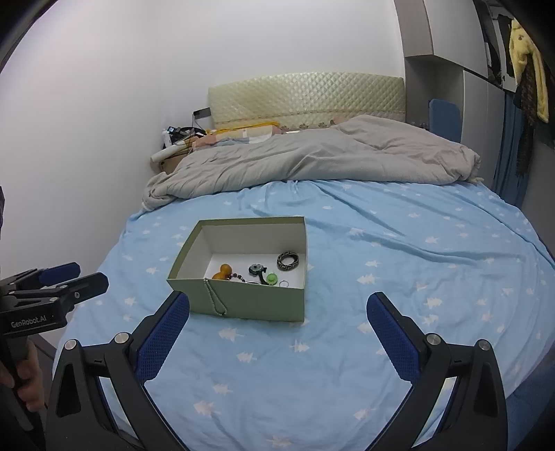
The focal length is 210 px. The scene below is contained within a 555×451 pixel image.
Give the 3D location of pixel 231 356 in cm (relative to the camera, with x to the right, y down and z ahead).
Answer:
(-7.6, 21.4, 31.8)

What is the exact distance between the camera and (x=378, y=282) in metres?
0.402

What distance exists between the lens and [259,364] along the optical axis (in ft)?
0.994

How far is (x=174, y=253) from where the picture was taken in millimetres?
564

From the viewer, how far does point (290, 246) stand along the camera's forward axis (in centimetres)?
48.6

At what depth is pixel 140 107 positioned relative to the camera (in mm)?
1220

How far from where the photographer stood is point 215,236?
1.614 feet

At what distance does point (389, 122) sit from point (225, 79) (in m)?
1.410

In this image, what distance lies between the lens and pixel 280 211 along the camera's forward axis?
654 millimetres

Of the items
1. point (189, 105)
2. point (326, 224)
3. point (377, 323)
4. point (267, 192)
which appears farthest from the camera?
point (189, 105)

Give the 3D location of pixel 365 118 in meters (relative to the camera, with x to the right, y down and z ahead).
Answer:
(0.581, -0.736, 1.147)

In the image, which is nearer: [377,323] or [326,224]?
[377,323]

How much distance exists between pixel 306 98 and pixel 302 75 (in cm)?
21.5

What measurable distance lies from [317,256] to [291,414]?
13.57 inches

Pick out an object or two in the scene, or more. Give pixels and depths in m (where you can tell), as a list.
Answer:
- orange gourd pendant (222, 271): 0.462 m
- light green bead (271, 279): 0.445 m
- green open box (250, 298): 0.338 m
- patterned bangle (288, 260)
- dark green brooch (257, 269): 0.469 m
- bead chain (214, 297)

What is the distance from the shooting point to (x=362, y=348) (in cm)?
29.9

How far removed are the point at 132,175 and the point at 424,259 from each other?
1.686m

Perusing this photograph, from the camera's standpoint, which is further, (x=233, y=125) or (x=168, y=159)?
(x=233, y=125)
